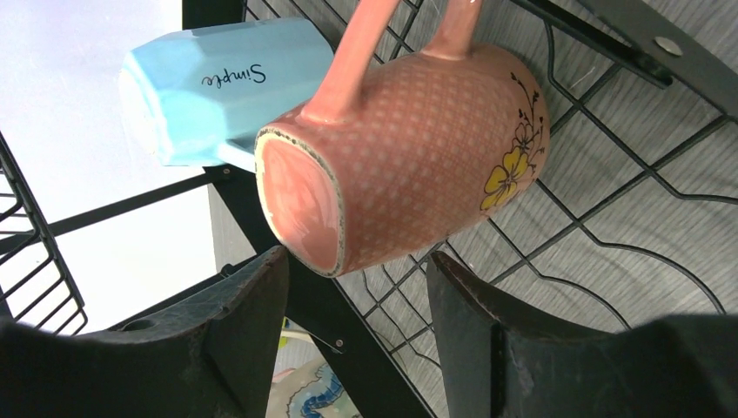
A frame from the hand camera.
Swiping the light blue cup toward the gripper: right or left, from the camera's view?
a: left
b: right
b
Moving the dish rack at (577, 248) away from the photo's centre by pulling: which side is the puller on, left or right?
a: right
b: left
a
